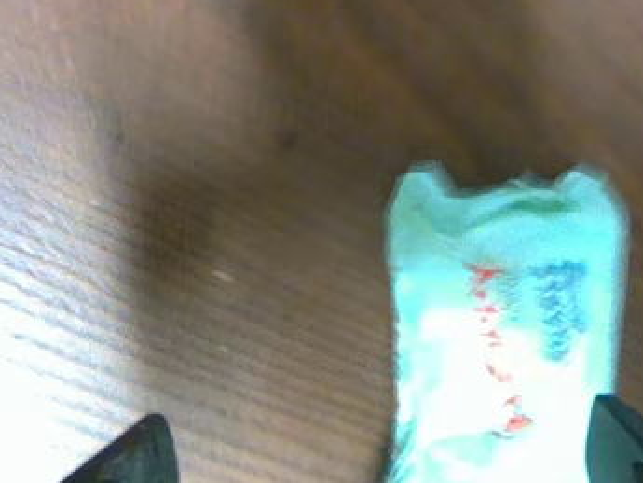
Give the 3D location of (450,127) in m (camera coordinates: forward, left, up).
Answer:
(0.166, -0.036, 0.032)

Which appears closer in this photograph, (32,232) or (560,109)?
(32,232)

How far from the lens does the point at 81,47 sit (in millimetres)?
135

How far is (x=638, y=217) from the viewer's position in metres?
0.190

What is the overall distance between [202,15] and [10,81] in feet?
0.143

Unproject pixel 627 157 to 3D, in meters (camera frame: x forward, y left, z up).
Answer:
(0.186, -0.098, 0.027)

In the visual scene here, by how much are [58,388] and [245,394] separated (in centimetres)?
4.3

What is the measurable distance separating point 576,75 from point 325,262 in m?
0.096

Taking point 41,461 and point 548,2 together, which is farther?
point 548,2

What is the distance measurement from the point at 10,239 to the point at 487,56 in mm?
129

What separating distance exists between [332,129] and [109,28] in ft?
0.184

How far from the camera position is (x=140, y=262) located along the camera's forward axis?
0.144 meters

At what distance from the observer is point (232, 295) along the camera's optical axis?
152mm

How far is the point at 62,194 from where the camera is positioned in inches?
5.40

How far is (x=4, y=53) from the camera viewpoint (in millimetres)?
131

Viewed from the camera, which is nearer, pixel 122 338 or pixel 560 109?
pixel 122 338

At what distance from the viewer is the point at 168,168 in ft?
0.471

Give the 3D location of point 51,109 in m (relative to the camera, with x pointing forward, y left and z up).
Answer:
(0.135, 0.058, 0.029)

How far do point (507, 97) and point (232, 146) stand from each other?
8.0 cm

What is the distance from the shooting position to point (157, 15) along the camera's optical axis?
0.139 meters

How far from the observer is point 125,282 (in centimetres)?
14.4
